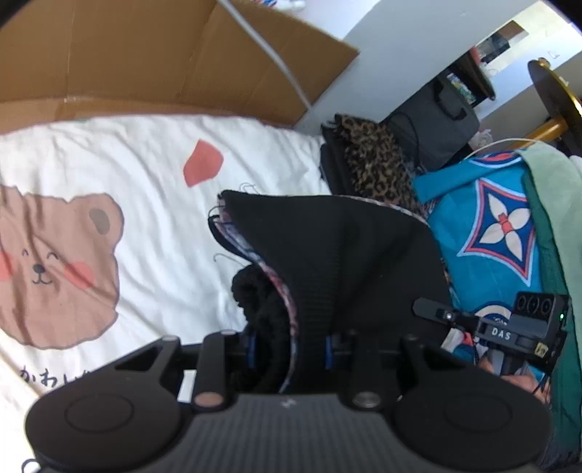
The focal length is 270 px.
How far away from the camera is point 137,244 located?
0.257m

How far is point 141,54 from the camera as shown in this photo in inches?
10.15

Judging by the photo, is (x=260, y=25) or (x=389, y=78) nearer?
(x=260, y=25)

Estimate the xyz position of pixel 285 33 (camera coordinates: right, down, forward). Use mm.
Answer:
(-6, -319, 291)

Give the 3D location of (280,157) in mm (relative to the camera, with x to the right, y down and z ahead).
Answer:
(-15, -150, 399)

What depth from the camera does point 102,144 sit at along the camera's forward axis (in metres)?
0.265

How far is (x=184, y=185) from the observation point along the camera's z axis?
1.022ft

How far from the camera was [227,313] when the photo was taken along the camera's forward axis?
0.855 ft

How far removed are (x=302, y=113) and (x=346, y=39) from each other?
177mm

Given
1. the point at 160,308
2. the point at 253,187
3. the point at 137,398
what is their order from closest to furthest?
the point at 137,398 < the point at 160,308 < the point at 253,187

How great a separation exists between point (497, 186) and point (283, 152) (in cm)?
42.6

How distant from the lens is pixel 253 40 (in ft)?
0.966

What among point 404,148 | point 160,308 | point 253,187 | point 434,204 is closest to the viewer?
point 160,308

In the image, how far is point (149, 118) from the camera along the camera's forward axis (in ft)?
1.038

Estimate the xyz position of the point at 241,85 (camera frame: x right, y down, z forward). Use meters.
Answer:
(-0.078, -0.273, 0.371)

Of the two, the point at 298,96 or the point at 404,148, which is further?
the point at 404,148

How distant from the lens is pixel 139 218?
0.267m

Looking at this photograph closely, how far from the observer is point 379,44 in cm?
31.1

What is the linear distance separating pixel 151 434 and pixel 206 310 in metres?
0.220

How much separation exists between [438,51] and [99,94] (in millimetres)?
570

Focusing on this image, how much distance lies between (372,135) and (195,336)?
0.442 m

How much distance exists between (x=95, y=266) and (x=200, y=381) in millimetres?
234

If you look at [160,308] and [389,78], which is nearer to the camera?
[160,308]
